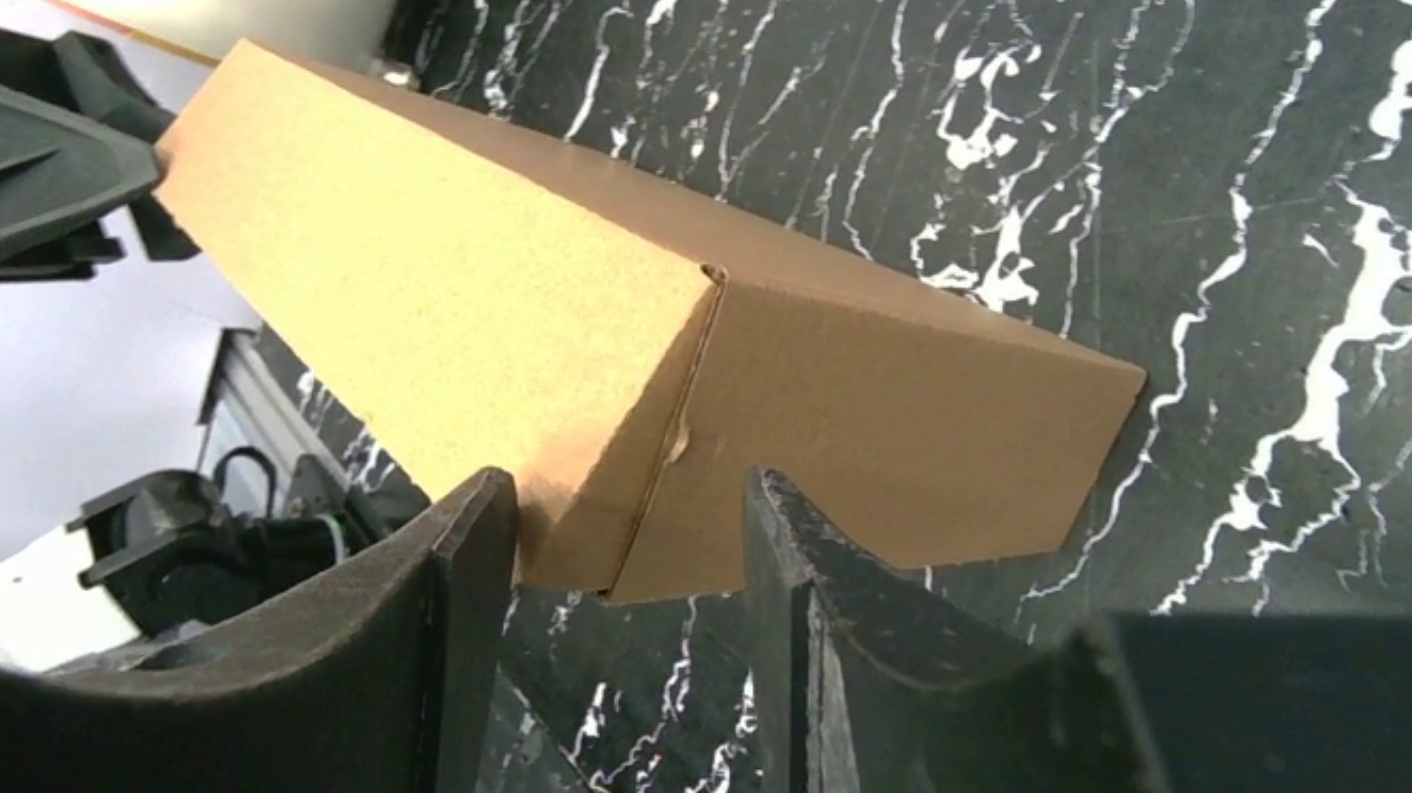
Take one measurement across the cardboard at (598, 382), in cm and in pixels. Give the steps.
Real size ≈ 27.7 cm
Opposite edges: (173, 213), (1027, 553)
Size in pixels = √((1027 − 173)² + (553 − 213)²) = 919 px
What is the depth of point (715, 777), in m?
0.372
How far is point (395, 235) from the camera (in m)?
0.211
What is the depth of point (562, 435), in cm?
15.7
